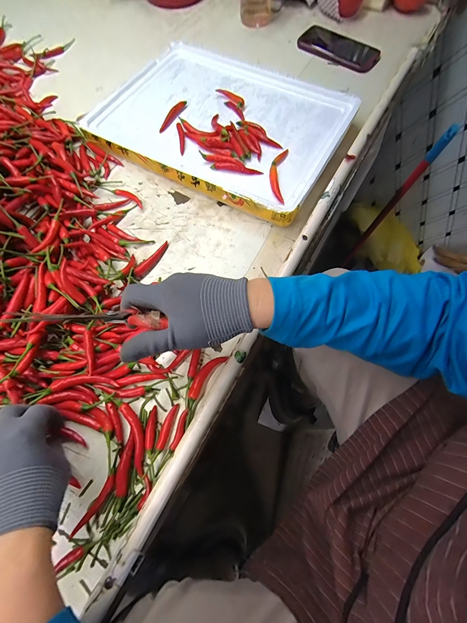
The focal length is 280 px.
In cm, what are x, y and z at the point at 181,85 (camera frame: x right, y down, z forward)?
(-9.7, -42.3, 52.5)

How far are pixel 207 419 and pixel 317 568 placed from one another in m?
0.246

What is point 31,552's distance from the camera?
0.665 feet

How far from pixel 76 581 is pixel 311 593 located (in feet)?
0.855

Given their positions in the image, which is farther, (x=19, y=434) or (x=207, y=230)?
(x=207, y=230)

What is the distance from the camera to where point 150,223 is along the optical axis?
434mm

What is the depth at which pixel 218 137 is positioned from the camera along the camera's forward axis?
0.459 metres

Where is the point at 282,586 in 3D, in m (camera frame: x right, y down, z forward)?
(0.059, 0.326, 0.332)

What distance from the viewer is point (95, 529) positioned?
0.287 meters

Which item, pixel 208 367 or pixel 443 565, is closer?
pixel 443 565

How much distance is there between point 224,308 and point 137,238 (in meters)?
0.251

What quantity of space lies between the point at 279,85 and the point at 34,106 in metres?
0.435

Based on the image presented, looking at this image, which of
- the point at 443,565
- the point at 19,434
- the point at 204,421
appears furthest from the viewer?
the point at 204,421

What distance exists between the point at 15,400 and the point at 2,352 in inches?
2.54

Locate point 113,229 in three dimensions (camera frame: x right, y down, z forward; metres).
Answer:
(-0.180, -0.122, 0.419)

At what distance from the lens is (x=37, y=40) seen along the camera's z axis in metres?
0.605

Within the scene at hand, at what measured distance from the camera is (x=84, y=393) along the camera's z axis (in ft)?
1.086

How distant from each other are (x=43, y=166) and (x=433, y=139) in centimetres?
129.6

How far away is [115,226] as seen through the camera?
421mm

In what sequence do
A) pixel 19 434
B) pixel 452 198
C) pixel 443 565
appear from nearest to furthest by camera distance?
pixel 443 565
pixel 19 434
pixel 452 198

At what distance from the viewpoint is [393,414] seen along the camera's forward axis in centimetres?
34.6

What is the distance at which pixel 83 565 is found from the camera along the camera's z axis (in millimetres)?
276

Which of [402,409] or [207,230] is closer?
[402,409]
